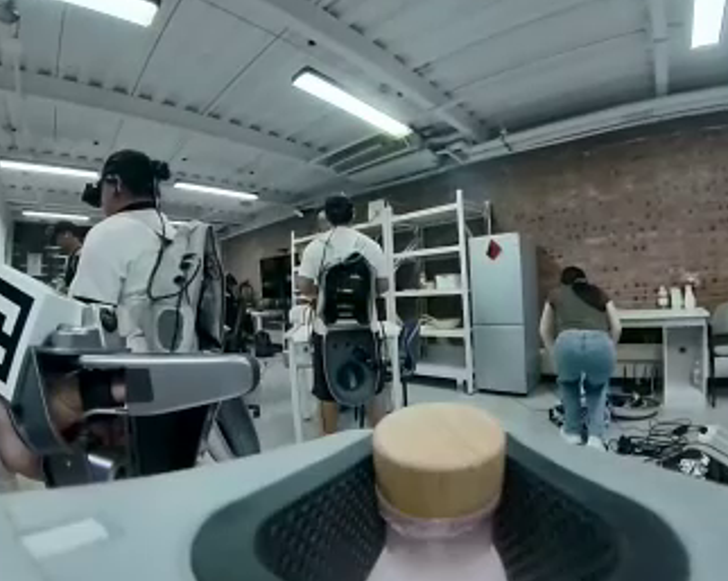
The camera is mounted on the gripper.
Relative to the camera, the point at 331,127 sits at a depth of 3.7 meters.
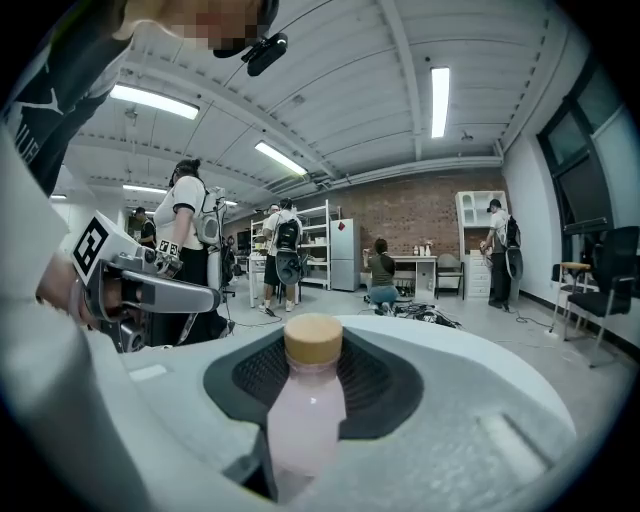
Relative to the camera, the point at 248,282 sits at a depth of 4.0 meters.
